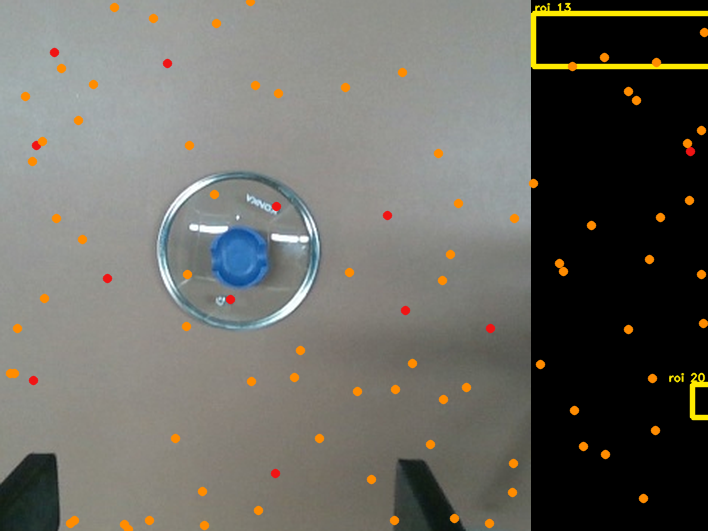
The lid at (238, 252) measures 17 cm across.
